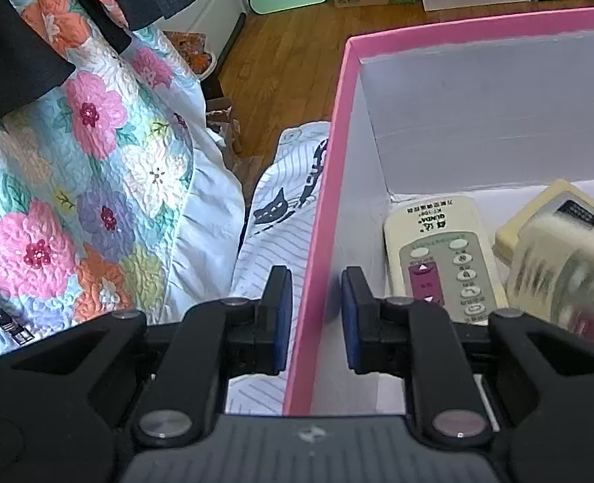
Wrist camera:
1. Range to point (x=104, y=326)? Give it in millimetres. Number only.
87
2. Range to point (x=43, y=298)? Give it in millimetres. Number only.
693
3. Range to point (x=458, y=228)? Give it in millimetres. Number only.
242
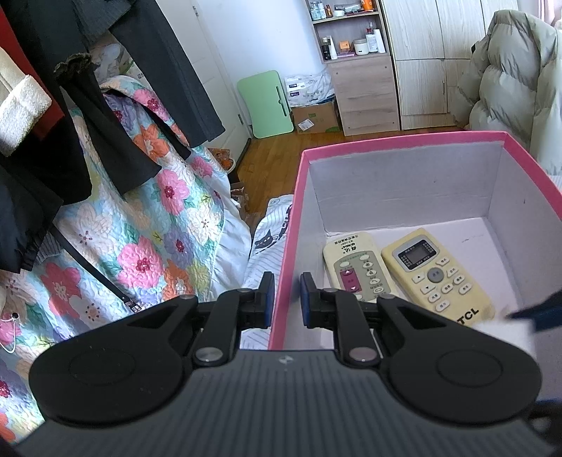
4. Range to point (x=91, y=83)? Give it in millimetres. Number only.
556
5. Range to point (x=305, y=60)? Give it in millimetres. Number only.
1779
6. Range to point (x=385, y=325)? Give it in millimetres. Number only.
77
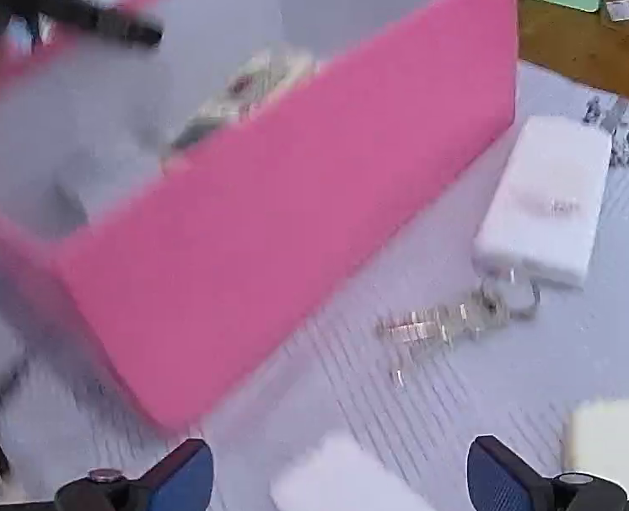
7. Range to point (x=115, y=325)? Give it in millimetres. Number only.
195
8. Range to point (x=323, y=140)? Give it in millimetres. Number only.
238
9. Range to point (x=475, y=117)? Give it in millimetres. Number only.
326
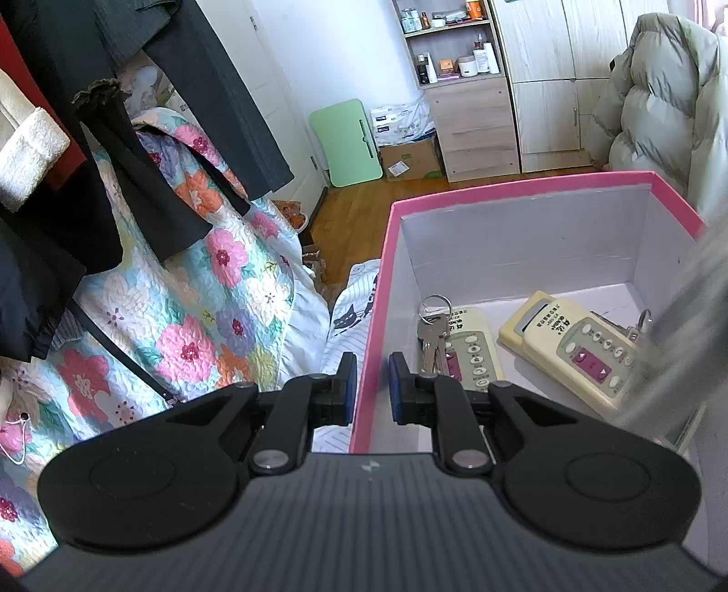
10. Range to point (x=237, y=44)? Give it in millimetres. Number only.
1406
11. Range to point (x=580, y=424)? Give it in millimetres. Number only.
60
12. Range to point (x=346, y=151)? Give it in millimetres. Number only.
2175
